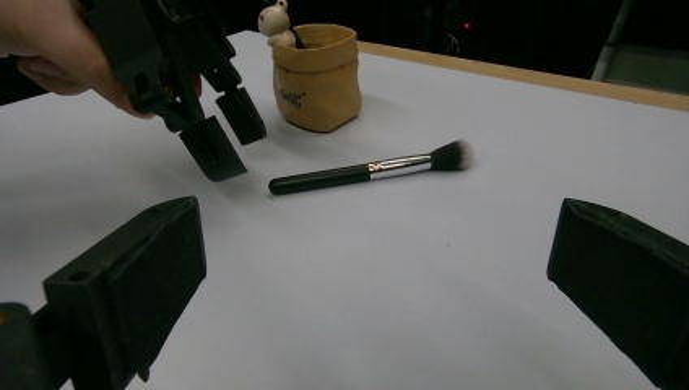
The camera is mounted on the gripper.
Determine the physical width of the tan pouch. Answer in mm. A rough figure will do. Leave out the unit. 75
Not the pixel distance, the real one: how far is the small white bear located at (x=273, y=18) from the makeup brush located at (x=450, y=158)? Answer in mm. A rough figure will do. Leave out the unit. 184
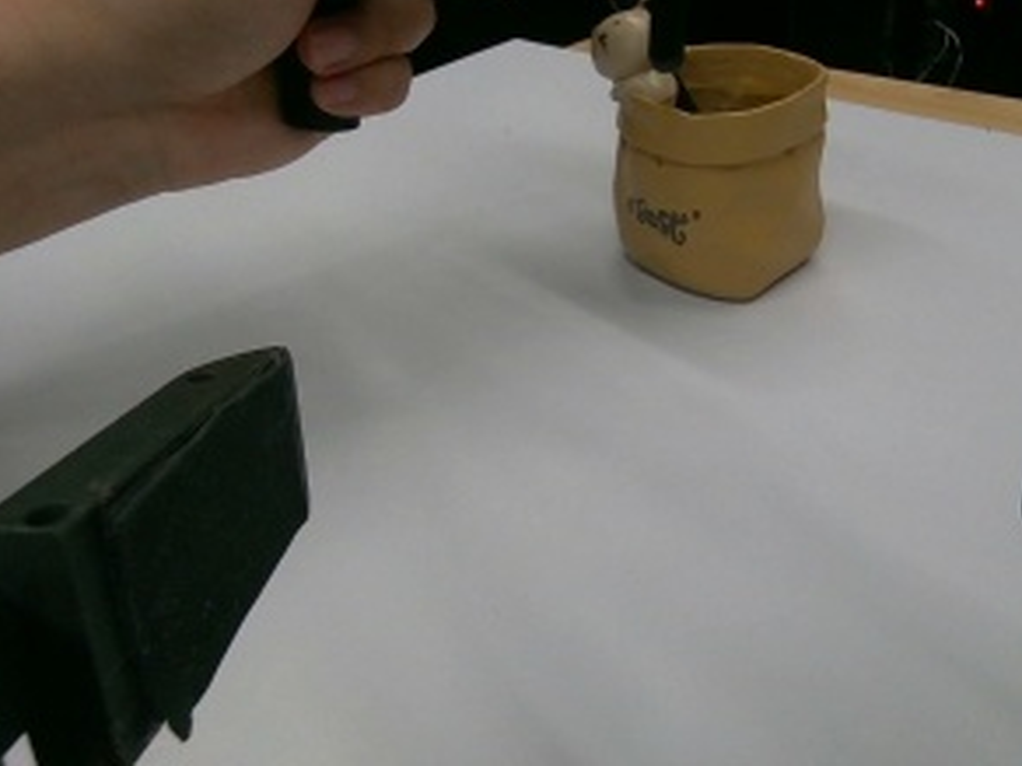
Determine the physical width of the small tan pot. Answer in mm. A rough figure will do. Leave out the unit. 75
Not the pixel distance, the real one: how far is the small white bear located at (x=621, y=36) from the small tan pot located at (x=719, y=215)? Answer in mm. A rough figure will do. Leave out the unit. 72
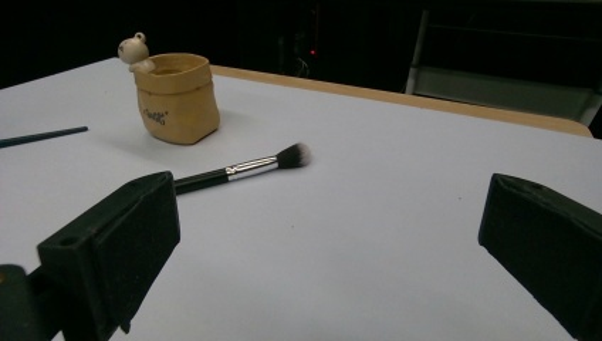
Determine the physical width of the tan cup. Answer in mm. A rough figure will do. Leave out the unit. 79
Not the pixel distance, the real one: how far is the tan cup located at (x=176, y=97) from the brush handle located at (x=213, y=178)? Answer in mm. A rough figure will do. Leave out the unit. 97
